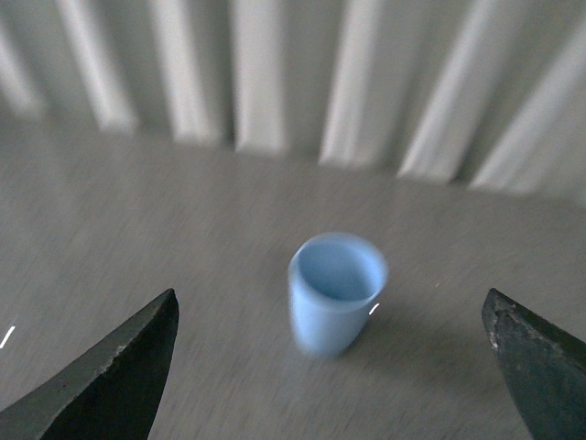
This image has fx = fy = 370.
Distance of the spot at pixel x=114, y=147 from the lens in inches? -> That's 25.8 in.
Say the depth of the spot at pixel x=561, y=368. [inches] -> 2.9 in from the camera.
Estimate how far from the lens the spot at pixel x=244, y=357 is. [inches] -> 14.2 in from the camera.
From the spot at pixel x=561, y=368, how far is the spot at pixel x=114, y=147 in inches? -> Straight line: 28.0 in.
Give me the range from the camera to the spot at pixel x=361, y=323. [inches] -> I'd say 12.2 in.
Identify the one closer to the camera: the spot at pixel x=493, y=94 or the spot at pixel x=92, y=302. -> the spot at pixel x=92, y=302
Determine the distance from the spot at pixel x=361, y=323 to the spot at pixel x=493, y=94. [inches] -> approx 16.3 in
